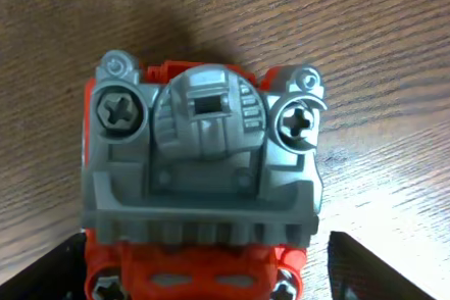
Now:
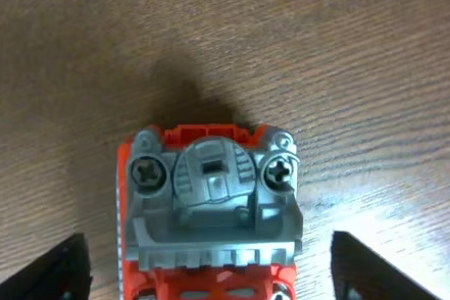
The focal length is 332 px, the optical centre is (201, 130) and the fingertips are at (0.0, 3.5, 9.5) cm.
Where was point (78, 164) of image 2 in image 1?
[36, 118]
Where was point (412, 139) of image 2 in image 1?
[441, 77]
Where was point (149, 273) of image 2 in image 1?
[112, 248]
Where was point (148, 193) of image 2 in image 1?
[117, 138]
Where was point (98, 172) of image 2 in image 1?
[61, 127]
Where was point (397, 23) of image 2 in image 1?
out of view
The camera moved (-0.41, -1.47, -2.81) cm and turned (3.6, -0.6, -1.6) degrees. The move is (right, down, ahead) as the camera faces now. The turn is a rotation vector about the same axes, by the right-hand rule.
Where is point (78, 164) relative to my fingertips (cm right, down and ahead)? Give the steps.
Match in image 1: (36, 118)
Lens distortion: small
Corrected for the turn = (36, 118) rotated by (-3.6, 0.6, 1.6) degrees = (41, 134)
Shift in x = 41 − 78 = -37 px
Pixels from centre = 41 − 201 = -160 px
Depth = (focal length × move right − pixels from centre × move ahead) / shift = (332 × (-0.41) − (-160) × (-2.81)) / (-37) = (-136.12 − 449.6) / (-37) = -585.72 / (-37) = 15.8 cm
Right of the camera = (x − centre x) × depth / focal length = (78 − 201) × 15.8 / 332 = -5.9 cm
Down from the camera = (y − centre y) × depth / focal length = (164 − 130) × 15.8 / 332 = 1.6 cm
Offset = (right, down, depth) − fingertips = (-5.9, 1.6, 15.8) − (0.0, 3.5, 9.5) = (-5.9, -1.9, 6.3) cm
Would closing now pinch that exact spot? no
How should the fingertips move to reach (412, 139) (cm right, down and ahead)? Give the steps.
Match in image 1: (441, 77)
Lens distortion: small
Corrected for the turn = (441, 77) rotated by (-3.6, 0.6, 1.6) degrees = (446, 105)
Shift in x = 446 − 412 = 34 px
Pixels from centre = 446 − 201 = 245 px
Depth = (focal length × move right − pixels from centre × move ahead) / shift = (332 × (-0.41) − 245 × (-2.81)) / 34 = (-136.12 − (-688.45)) / 34 = 552.33 / 34 = 16.2 cm
Right of the camera = (x − centre x) × depth / focal length = (412 − 201) × 16.2 / 332 = 10.3 cm
Down from the camera = (y − centre y) × depth / focal length = (139 − 130) × 16.2 / 332 = 0.4 cm
Offset = (right, down, depth) − fingertips = (10.3, 0.4, 16.2) − (0.0, 3.5, 9.5) = (10.3, -3.1, 6.7) cm
Would closing now pinch that exact spot? no
